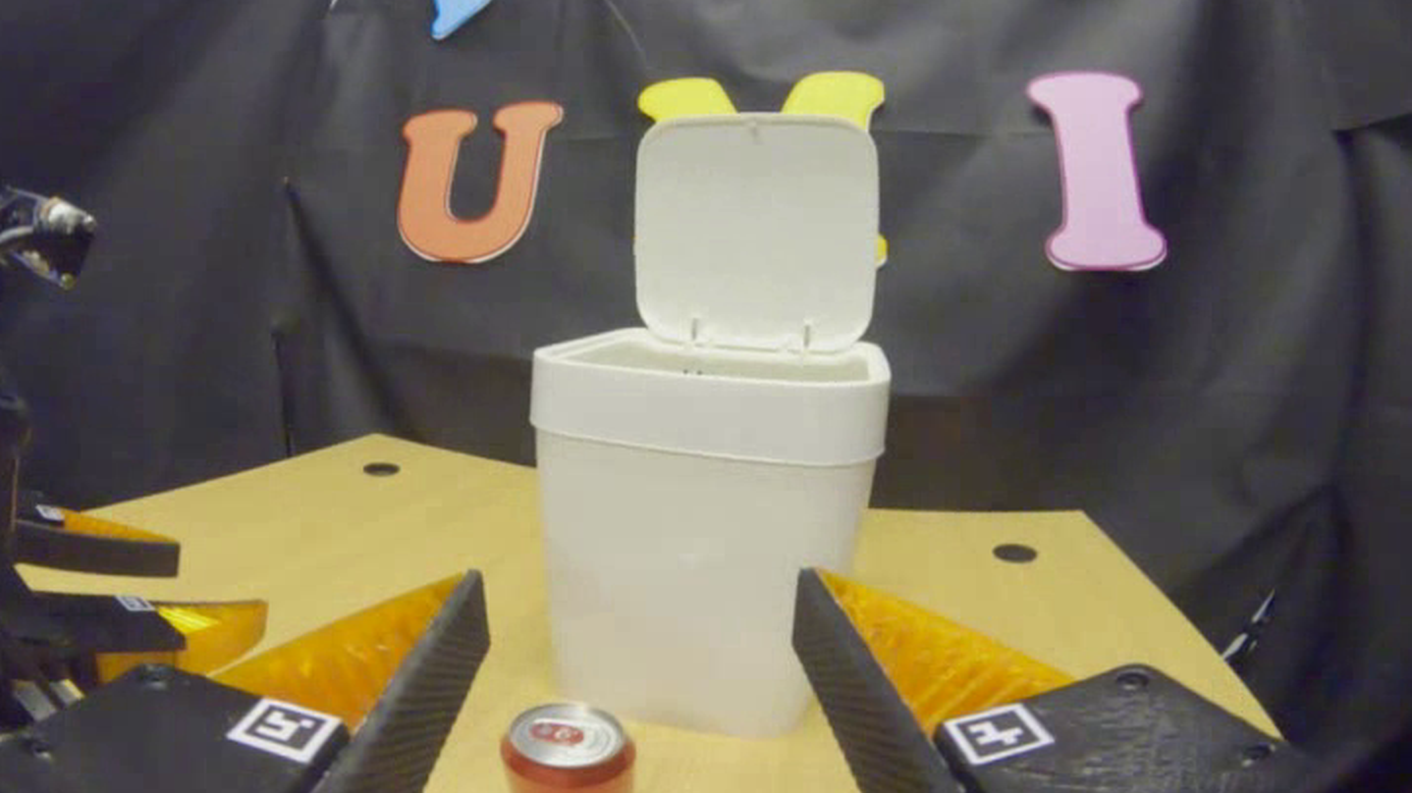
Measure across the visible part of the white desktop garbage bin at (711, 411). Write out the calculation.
Actual size ≈ 17.8 cm
Opposite edges: (533, 408), (882, 432)
Size in the image = √((882 − 533)² + (432 − 408)²) = 350 px
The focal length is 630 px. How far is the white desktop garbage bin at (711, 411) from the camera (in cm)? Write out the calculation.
Depth = focal length × actual size / size in the image = 630 × 17.8 / 350 = 32.0 cm
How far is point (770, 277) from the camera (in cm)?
47.6
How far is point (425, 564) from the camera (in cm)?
55.2
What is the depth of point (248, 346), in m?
0.990
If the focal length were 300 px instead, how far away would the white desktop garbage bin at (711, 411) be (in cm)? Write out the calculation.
Depth = focal length × actual size / size in the image = 300 × 17.8 / 350 = 15.3 cm
